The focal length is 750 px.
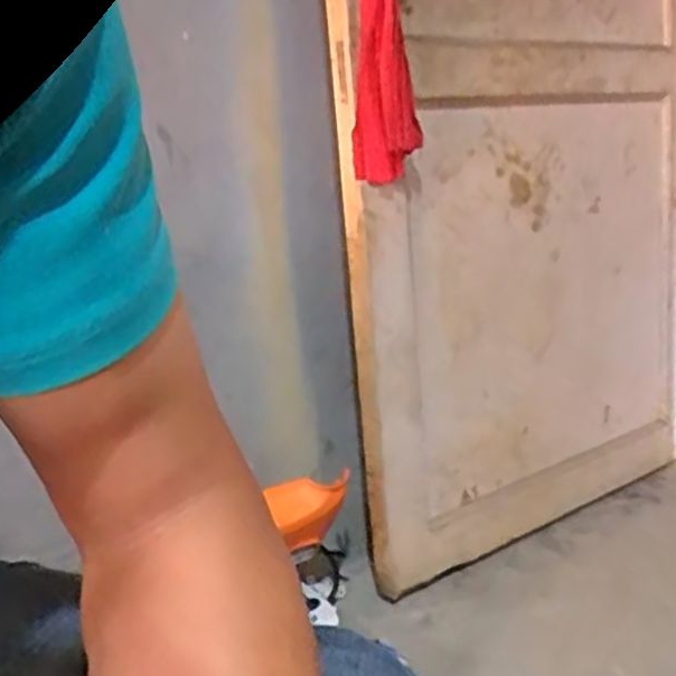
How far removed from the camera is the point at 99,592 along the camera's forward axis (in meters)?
0.300

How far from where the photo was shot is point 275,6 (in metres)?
1.153

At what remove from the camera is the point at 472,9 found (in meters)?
1.196

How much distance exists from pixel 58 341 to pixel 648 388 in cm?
148.7

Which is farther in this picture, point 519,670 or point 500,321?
point 500,321

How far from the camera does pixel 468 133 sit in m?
1.205

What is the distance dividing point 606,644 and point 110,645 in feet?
3.199

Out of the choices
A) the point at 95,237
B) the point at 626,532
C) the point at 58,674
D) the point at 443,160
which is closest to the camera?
the point at 95,237

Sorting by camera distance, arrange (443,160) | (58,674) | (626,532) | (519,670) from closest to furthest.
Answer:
(58,674) < (519,670) < (443,160) < (626,532)

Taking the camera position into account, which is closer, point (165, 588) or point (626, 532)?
point (165, 588)

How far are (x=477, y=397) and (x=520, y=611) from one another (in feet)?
1.116

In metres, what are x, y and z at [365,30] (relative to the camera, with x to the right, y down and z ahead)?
(0.039, -0.430, 1.052)

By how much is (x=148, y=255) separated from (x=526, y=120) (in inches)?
45.41

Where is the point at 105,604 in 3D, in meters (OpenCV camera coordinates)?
(-0.088, 0.101, 0.289)

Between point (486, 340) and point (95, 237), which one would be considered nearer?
point (95, 237)

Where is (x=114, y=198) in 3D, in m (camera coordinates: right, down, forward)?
(-0.073, -0.046, 0.250)

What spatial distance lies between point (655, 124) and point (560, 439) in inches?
25.32

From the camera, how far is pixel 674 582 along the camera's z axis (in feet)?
3.805

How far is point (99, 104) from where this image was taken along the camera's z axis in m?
0.235

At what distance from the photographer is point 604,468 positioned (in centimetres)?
146.7

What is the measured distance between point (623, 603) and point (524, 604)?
0.149 meters

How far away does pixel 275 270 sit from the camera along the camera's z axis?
124.4 centimetres

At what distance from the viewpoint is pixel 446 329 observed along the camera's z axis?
121.8 centimetres
